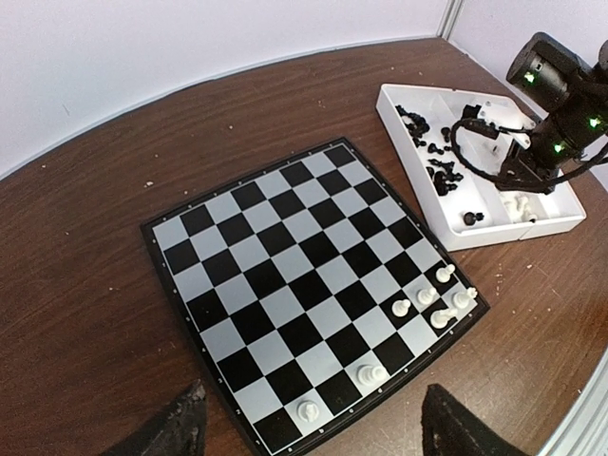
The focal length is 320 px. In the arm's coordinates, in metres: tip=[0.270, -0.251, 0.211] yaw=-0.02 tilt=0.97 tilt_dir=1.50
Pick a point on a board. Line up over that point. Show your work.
Board: pixel (283, 266)
Where the gripper would land: (297, 409)
Gap right in the picture ≈ -0.018 m
Gap up in the picture ≈ 0.136 m
Picture right, in the arm's axes = (cos(yaw), sin(yaw)) = (cos(-0.02), sin(-0.02)) = (1.000, -0.020)
Picture up, in the arm's axes = (-sin(yaw), cos(yaw)) = (0.020, 1.000)
Move = gap right × picture right + gap up × picture up = -0.018 × (1.000, -0.020) + 0.136 × (0.020, 1.000) = (-0.015, 0.136) m
New position = tip + move = (0.270, -0.251) + (-0.015, 0.136) = (0.255, -0.115) m
Length of the move = √((-0.015)² + 0.136²) = 0.137 m
Lined up to begin with (within 0.02 m)? 0.137 ≥ 0.02, so no
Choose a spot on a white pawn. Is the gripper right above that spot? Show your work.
White pawn: pixel (461, 298)
Where the gripper would land: (297, 409)
Gap right in the picture ≈ 0.165 m
Gap up in the picture ≈ 0.102 m
Picture right, in the arm's axes = (cos(yaw), sin(yaw)) = (cos(-0.02), sin(-0.02)) = (1.000, -0.020)
Picture up, in the arm's axes = (-sin(yaw), cos(yaw)) = (0.020, 1.000)
Move = gap right × picture right + gap up × picture up = 0.165 × (1.000, -0.020) + 0.102 × (0.020, 1.000) = (0.167, 0.099) m
New position = tip + move = (0.270, -0.251) + (0.167, 0.099) = (0.437, -0.152) m
Length of the move = √(0.167² + 0.099²) = 0.194 m
Lined up (within 0.02 m)? 0.194 ≥ 0.02, so no
